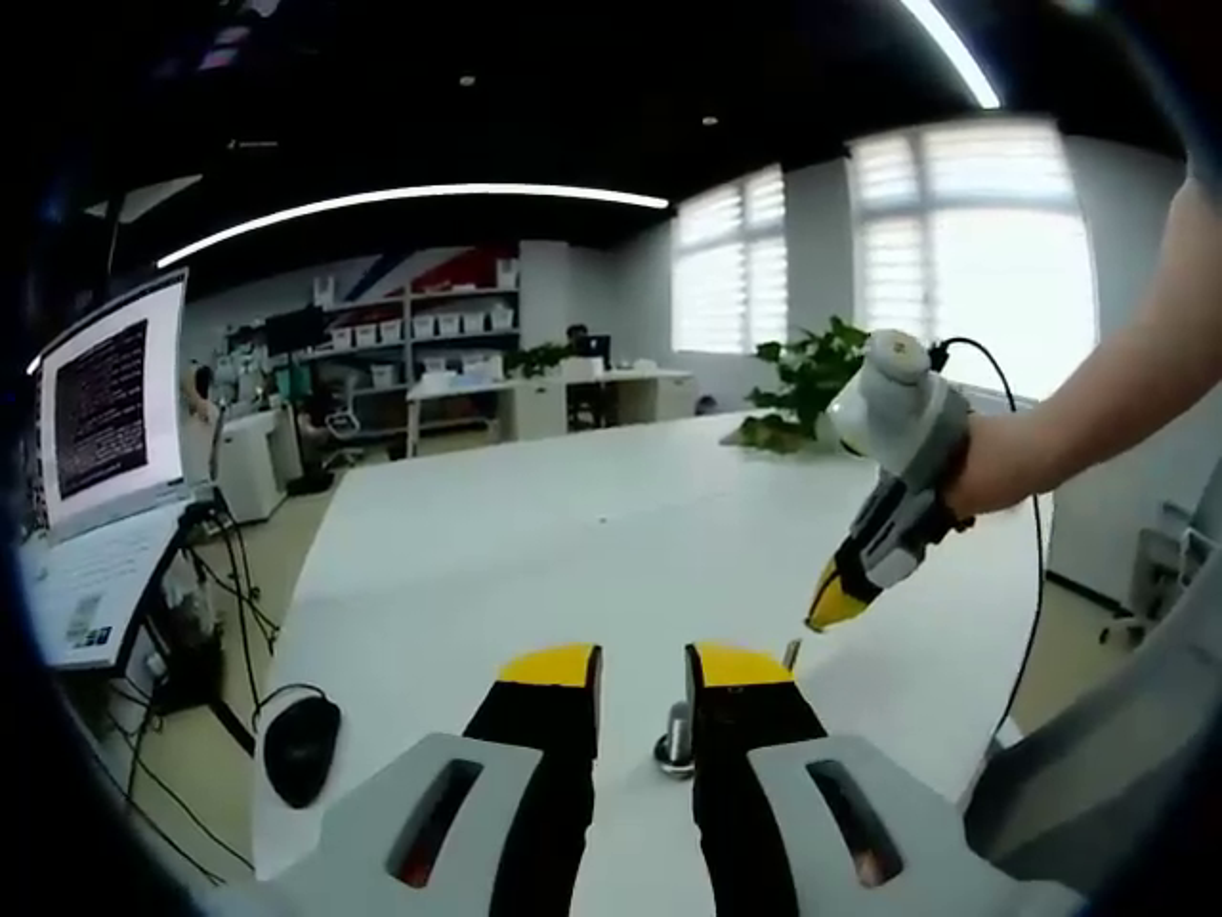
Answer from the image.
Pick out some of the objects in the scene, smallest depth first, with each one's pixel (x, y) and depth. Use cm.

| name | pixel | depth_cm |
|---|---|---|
| white desk | [421, 579] | 45.8 |
| green potted plant | [810, 369] | 96.5 |
| white desk | [531, 409] | 311.4 |
| black computer monitor | [589, 344] | 395.6 |
| white storage bin | [390, 331] | 457.1 |
| white storage bin | [384, 377] | 464.5 |
| white storage bin | [422, 327] | 477.9 |
| white storage bin | [451, 323] | 496.1 |
| white storage bin | [472, 323] | 509.9 |
| white storage bin | [501, 318] | 526.7 |

